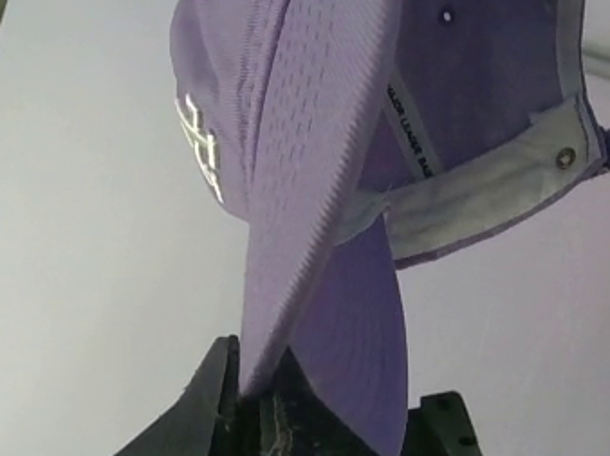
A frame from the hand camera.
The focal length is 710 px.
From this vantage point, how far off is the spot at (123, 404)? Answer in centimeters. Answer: 87.0
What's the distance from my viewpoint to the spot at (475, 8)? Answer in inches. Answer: 8.6
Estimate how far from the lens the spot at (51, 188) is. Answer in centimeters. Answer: 90.9
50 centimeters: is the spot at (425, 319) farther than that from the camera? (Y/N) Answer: Y
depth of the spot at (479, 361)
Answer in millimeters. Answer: 848
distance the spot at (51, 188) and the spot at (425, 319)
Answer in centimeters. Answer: 50.6
